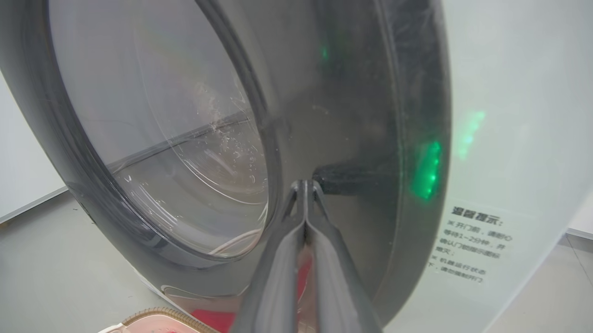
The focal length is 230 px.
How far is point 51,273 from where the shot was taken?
568 millimetres

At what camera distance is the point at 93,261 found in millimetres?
602

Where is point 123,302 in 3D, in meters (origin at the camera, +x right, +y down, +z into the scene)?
(-0.399, 0.272, 0.505)

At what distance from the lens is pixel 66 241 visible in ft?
2.19

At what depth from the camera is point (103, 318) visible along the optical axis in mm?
472

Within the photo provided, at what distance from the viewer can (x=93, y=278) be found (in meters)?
0.56

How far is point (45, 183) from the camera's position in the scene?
2.532 ft

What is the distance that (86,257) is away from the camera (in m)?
0.62

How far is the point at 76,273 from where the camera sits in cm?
57.1

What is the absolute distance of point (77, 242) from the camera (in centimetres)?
66.1
